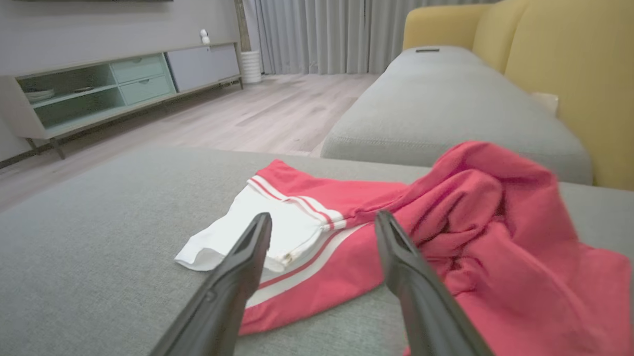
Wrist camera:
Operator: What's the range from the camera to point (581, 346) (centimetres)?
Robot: 10.2
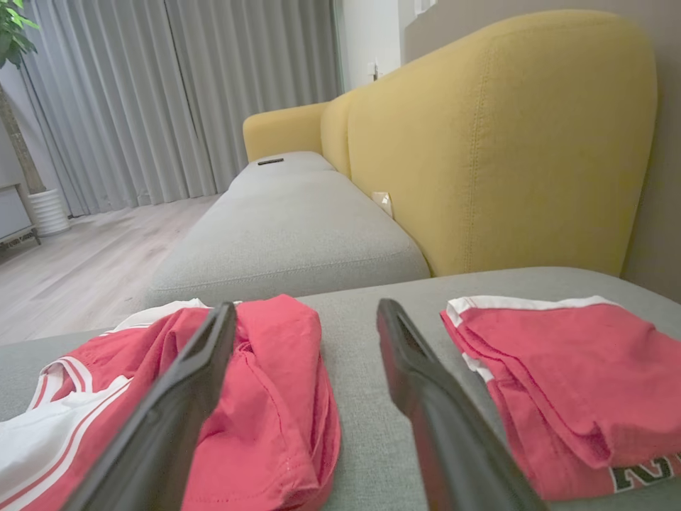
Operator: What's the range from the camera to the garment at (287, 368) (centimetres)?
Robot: 23.7
